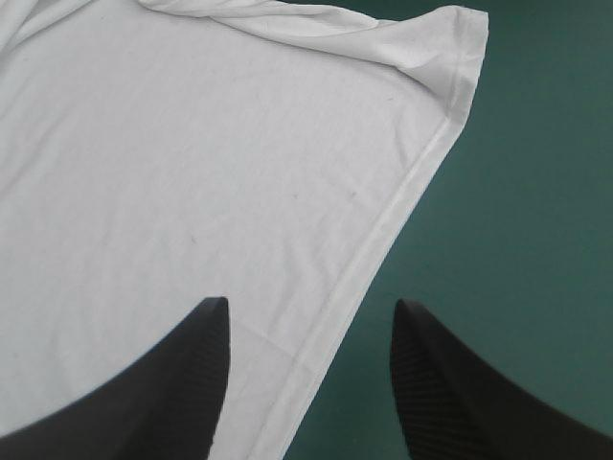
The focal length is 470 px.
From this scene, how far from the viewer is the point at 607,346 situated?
35.4 cm

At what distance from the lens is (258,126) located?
418 millimetres

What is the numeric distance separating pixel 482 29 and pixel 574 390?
1.004ft

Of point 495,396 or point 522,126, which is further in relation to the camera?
point 522,126

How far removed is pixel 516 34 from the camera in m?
0.426

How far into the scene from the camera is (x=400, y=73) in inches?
16.68

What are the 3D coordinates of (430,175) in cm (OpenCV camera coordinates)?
(10.4, -2.7, 39.6)

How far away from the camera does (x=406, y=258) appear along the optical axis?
1.246 feet

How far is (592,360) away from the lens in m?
0.352

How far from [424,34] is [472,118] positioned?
0.295 ft

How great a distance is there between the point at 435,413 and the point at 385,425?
29.1cm

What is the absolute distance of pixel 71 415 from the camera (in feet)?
0.227

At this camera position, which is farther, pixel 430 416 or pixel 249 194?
pixel 249 194

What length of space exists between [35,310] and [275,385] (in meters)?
0.203

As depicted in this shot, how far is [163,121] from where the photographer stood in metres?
0.424

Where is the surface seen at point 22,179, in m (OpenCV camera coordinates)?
(-0.247, -0.024, 0.416)

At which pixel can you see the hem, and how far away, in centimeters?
(383, 240), 38.4 centimeters
